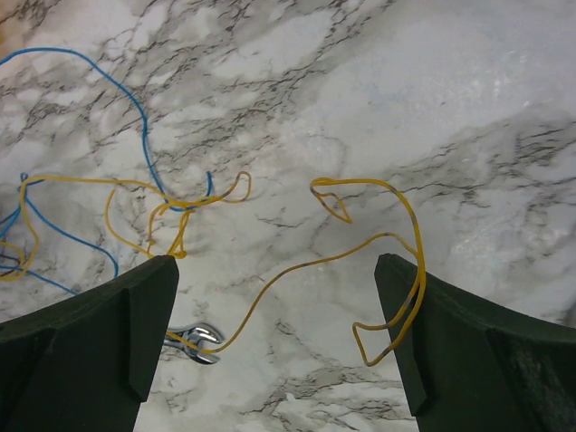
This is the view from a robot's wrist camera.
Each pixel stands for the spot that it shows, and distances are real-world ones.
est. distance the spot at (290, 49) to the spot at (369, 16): 45 mm
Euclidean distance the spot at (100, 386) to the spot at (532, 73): 215 mm
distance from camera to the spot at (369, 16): 185 mm
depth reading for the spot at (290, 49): 200 mm
